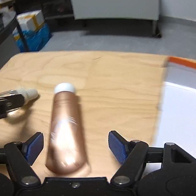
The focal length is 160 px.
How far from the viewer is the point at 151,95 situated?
23.3 cm

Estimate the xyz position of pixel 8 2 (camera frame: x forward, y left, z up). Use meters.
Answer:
(1.019, 0.742, 0.841)

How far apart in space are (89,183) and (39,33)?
3.977ft

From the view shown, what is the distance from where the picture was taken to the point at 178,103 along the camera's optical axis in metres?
0.216

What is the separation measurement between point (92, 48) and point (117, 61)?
809mm

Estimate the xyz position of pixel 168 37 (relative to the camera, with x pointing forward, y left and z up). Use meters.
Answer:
(1.116, -0.578, 0.477)

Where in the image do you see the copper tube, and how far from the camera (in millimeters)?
(66, 130), 177 millimeters

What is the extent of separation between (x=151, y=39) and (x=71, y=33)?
663 millimetres

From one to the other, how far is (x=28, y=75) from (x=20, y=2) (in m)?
1.198

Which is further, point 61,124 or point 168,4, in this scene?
point 168,4

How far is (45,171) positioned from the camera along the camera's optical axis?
0.165 metres

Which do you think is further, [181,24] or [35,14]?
[181,24]

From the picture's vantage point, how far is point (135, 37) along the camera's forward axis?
3.701ft

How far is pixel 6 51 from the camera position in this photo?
1.597 feet

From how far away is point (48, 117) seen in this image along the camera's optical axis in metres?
0.220

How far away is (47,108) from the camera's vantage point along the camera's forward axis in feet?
0.763

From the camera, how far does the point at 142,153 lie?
0.269 ft
